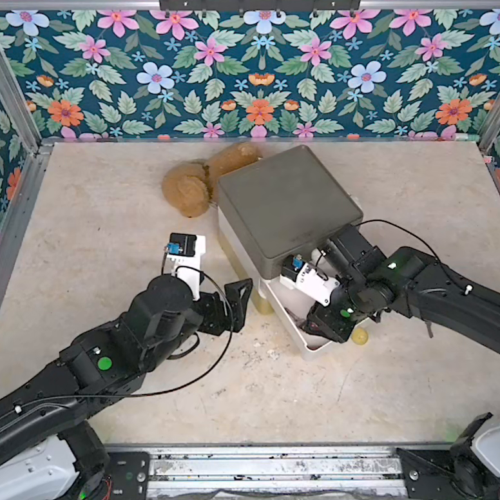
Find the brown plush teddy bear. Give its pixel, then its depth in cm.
(192, 187), 99.3 cm
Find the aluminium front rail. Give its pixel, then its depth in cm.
(213, 496), 73.5 cm
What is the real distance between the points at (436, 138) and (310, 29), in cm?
48.5
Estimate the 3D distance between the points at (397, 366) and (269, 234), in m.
0.356
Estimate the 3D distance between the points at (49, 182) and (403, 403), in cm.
91.2
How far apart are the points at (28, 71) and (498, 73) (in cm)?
110.6
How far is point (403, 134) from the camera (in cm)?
126.1
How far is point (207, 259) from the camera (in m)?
1.011
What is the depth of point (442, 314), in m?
0.559
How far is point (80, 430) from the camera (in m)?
0.678
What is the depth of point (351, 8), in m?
0.942
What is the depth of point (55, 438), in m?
0.645
